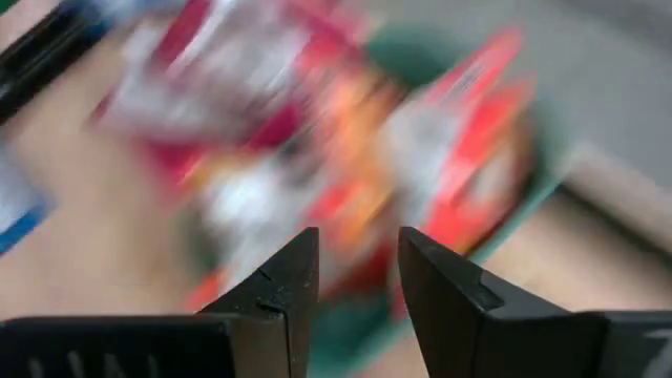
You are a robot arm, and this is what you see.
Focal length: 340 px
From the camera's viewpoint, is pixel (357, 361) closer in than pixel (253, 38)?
yes
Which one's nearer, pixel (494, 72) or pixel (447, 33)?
pixel (494, 72)
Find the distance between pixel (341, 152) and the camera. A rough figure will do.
0.20 m
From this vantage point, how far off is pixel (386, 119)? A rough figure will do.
0.20 m
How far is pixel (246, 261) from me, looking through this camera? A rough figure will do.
0.19 m
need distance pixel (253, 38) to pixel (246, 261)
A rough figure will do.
0.15 m
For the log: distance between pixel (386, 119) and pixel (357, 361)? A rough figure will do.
0.13 m
